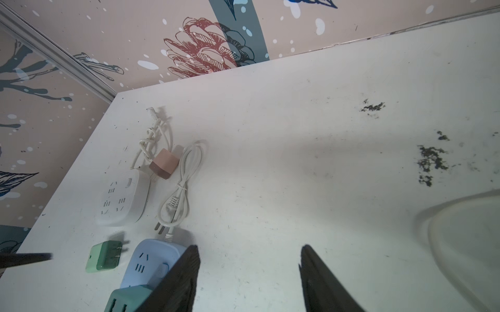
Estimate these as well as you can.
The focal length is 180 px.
1. From the camera's view, which way, left or right, would the green plug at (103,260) need to slide to meet the gripper?
Right.
2. If the image were mistakenly rotated 180 degrees, which side of centre would the green plug land on, left or right?
Right.
